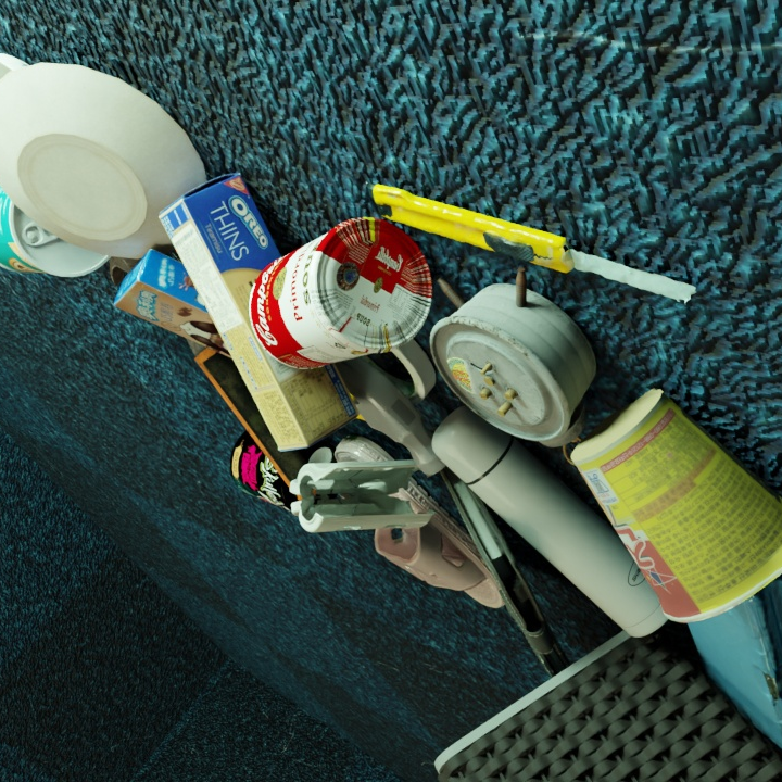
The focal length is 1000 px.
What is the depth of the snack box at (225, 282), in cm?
75.5
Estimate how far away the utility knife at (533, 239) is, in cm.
56.7
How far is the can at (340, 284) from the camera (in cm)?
68.2
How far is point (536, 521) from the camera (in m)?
0.74
